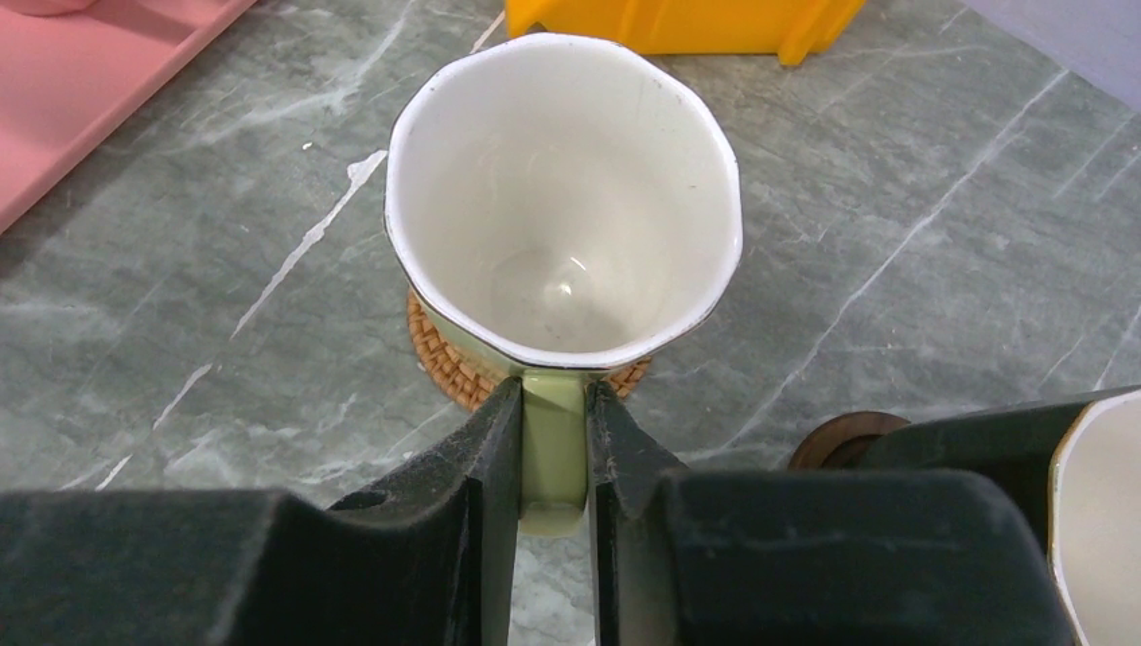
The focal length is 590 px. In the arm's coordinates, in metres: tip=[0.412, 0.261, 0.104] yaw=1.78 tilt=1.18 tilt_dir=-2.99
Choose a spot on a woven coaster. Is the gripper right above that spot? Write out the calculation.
Woven coaster: pixel (462, 382)
Where the gripper would land: (558, 393)
Gap right in the image ≈ -0.031 m
Gap up in the image ≈ 0.019 m
Image right, in the arm's axes = (cos(yaw), sin(yaw)) = (cos(1.78), sin(1.78)) = (-0.208, 0.978)
Image up, in the arm's axes = (-sin(yaw), cos(yaw)) = (-0.978, -0.208)
Move = gap right × image right + gap up × image up = -0.031 × (-0.208, 0.978) + 0.019 × (-0.978, -0.208) = (-0.012, -0.034) m
Target = tip + move = (0.412, 0.261) + (-0.012, -0.034) = (0.400, 0.227) m
Length of the move = √((-0.012)² + (-0.034)²) = 0.036 m
Lined up (within 0.02 m)? 0.036 ≥ 0.02, so no
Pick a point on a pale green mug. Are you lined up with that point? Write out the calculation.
Pale green mug: pixel (564, 189)
Where the gripper would land: (558, 393)
Gap right in the image ≈ 0.003 m
Gap up in the image ≈ 0.065 m
Image right, in the arm's axes = (cos(yaw), sin(yaw)) = (cos(1.78), sin(1.78)) = (-0.208, 0.978)
Image up, in the arm's axes = (-sin(yaw), cos(yaw)) = (-0.978, -0.208)
Move = gap right × image right + gap up × image up = 0.003 × (-0.208, 0.978) + 0.065 × (-0.978, -0.208) = (-0.064, -0.011) m
Target = tip + move = (0.412, 0.261) + (-0.064, -0.011) = (0.348, 0.250) m
Length of the move = √((-0.064)² + (-0.011)²) = 0.065 m
Lined up (within 0.02 m)? 0.065 ≥ 0.02, so no
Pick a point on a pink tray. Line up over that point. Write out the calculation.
Pink tray: pixel (89, 61)
Where the gripper would land: (558, 393)
Gap right in the image ≈ -0.194 m
Gap up in the image ≈ 0.151 m
Image right, in the arm's axes = (cos(yaw), sin(yaw)) = (cos(1.78), sin(1.78)) = (-0.208, 0.978)
Image up, in the arm's axes = (-sin(yaw), cos(yaw)) = (-0.978, -0.208)
Move = gap right × image right + gap up × image up = -0.194 × (-0.208, 0.978) + 0.151 × (-0.978, -0.208) = (-0.107, -0.221) m
Target = tip + move = (0.412, 0.261) + (-0.107, -0.221) = (0.305, 0.040) m
Length of the move = √((-0.107)² + (-0.221)²) = 0.246 m
Lined up before moving (within 0.02 m)? 0.246 ≥ 0.02, so no
